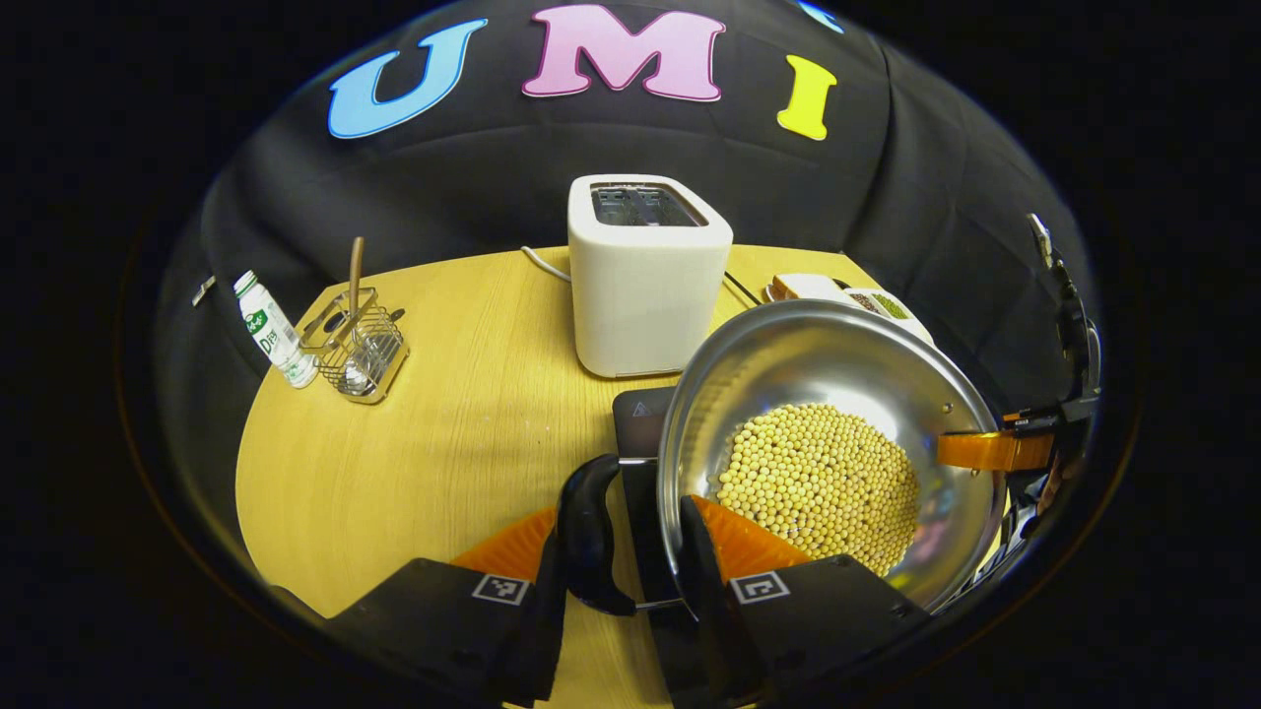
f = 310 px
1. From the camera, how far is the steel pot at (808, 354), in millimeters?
roughly 205 mm
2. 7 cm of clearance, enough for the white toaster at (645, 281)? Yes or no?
no
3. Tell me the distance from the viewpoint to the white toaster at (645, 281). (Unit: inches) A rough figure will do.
roughly 9 in
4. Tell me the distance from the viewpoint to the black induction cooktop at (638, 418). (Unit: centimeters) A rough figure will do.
roughly 22 cm
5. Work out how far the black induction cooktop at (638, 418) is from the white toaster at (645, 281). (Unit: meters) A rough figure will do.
roughly 0.11 m
